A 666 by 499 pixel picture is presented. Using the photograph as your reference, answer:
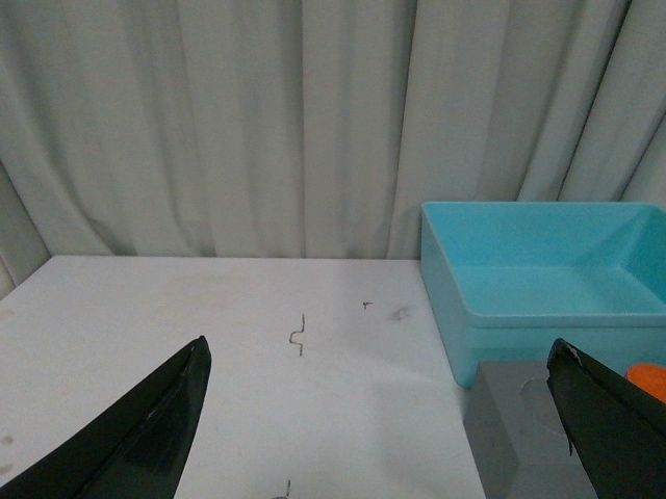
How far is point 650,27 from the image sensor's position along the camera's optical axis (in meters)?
0.43

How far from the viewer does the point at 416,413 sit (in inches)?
15.37

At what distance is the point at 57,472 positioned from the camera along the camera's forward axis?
6.1 cm

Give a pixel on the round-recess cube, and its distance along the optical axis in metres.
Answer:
(515, 426), 0.285 metres

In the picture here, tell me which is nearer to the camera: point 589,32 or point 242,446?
point 242,446

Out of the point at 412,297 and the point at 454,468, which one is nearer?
the point at 454,468

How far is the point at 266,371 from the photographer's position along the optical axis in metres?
0.44

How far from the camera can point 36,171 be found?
1.756 ft

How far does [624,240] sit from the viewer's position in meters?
0.57

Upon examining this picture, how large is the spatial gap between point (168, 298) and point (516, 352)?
0.42 meters

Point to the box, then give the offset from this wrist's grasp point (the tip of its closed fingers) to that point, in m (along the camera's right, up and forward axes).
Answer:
[546, 272], offset (0.294, -0.003, 0.484)

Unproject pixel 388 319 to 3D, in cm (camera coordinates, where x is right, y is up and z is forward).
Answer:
(6.8, -7.7, 50.3)

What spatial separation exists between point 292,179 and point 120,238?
0.934 feet

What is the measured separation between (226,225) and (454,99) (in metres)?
0.34

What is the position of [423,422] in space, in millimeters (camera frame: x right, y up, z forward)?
(83, -154, 382)

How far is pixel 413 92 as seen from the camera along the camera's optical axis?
1.543 feet

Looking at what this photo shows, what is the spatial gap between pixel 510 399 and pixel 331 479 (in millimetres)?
156

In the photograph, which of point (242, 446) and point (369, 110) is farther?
point (369, 110)

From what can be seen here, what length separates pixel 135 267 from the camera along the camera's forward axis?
602mm
